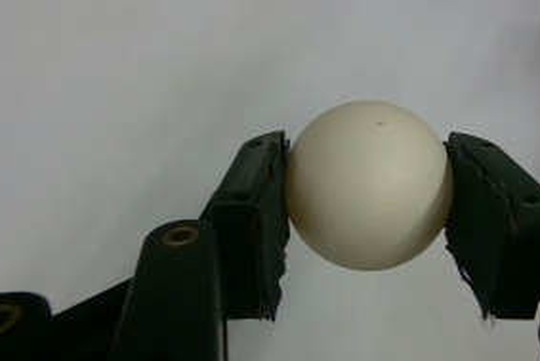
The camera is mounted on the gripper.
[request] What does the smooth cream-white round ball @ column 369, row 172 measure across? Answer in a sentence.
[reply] In reality, the smooth cream-white round ball @ column 369, row 172 is 0.036 meters wide.
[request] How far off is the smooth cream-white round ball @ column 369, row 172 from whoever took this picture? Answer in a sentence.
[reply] The camera sees the smooth cream-white round ball @ column 369, row 172 at a depth of 0.080 meters.
